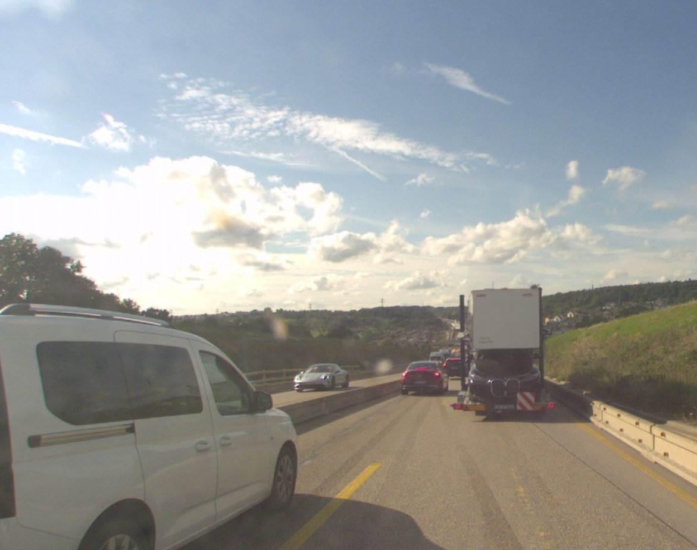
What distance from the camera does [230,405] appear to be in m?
4.95

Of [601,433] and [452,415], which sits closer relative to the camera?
[601,433]

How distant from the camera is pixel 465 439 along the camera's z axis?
1046 cm

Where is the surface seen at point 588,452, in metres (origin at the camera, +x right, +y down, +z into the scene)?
(3.77, 2.73, 8.30)

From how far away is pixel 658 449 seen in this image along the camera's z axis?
737 centimetres

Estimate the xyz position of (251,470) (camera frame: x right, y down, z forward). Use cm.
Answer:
(-81, 168, 515)

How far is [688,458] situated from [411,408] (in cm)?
1191

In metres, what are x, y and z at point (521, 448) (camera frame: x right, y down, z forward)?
(2.92, 2.85, 9.12)

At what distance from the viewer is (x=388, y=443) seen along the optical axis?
1031cm

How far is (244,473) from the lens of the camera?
5.09 m

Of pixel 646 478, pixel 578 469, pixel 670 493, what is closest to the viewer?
pixel 670 493

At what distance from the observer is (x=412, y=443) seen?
33.8ft

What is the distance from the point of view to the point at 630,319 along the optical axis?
61.1 m

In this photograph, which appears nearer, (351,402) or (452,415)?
(452,415)

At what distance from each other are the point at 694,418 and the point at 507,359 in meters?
4.82

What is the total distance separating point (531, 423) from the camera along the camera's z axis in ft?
41.4

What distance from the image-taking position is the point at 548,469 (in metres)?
7.18

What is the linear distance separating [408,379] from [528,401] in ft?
36.2

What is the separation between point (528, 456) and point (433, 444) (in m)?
2.17

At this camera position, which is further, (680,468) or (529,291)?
(529,291)

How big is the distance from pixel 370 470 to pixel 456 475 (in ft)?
4.52

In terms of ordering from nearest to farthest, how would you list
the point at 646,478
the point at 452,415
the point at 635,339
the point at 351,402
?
the point at 646,478, the point at 452,415, the point at 351,402, the point at 635,339

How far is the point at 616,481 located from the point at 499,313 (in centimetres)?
813
